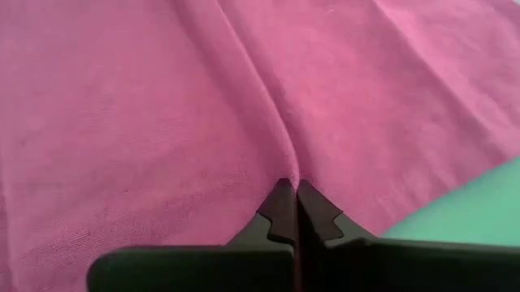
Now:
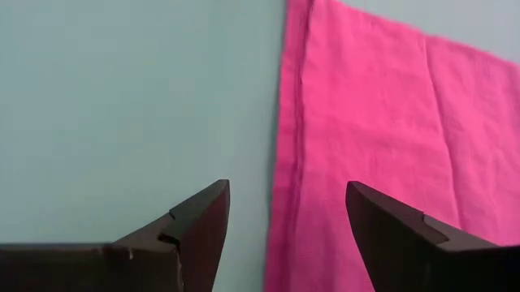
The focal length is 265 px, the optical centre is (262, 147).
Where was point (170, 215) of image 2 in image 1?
on the gripper
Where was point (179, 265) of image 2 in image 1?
on the gripper
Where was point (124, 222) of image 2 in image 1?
out of view
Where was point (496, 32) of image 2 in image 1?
out of view
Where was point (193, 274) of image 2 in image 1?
on the gripper
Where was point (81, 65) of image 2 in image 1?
out of view
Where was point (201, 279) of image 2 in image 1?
on the gripper
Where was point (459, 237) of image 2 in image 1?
on the gripper
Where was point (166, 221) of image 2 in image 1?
on the gripper
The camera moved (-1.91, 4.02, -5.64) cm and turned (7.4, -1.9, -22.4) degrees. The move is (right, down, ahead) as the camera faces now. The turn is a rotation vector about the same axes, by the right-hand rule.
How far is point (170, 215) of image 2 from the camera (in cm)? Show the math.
Match in image 1: it moves with the camera, so can't triangulate
Depth ≈ 7.3 cm
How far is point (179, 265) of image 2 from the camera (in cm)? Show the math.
Match in image 1: it moves with the camera, so can't triangulate
Depth ≈ 5.8 cm
